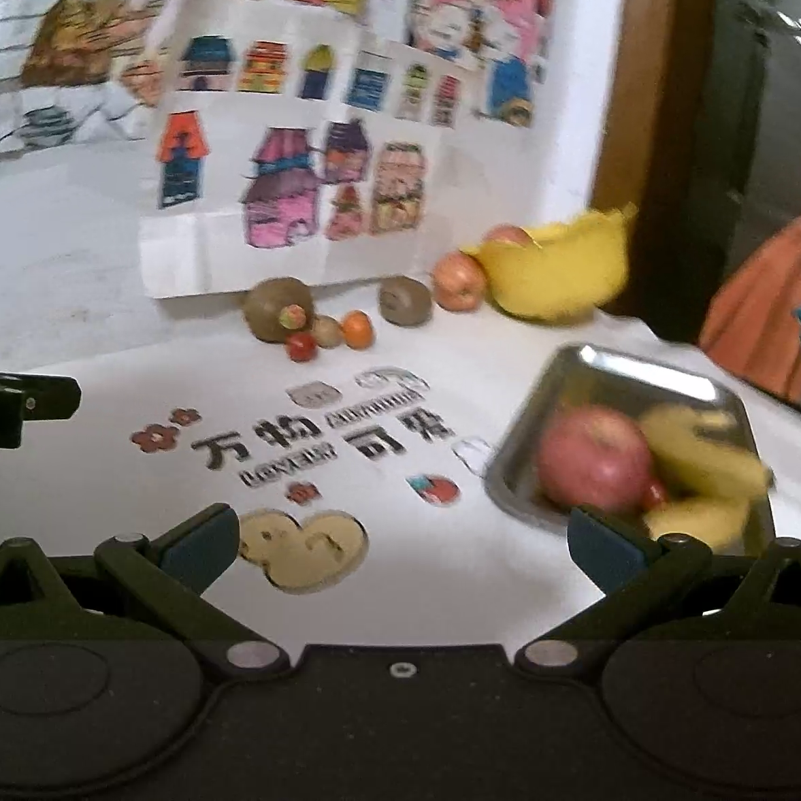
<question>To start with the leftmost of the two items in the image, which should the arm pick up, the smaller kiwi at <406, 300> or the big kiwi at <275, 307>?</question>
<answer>The big kiwi</answer>
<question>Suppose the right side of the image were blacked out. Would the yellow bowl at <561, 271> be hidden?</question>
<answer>Yes</answer>
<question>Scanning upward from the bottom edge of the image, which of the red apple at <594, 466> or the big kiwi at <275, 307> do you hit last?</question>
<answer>The big kiwi</answer>
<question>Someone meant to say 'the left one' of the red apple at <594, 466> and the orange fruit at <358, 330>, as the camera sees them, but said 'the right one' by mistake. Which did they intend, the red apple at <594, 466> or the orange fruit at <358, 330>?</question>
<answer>The orange fruit</answer>
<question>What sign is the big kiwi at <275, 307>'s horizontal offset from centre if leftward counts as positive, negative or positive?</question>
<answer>Positive</answer>
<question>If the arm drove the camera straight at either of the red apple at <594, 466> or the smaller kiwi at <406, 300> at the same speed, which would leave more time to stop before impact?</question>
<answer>The smaller kiwi</answer>
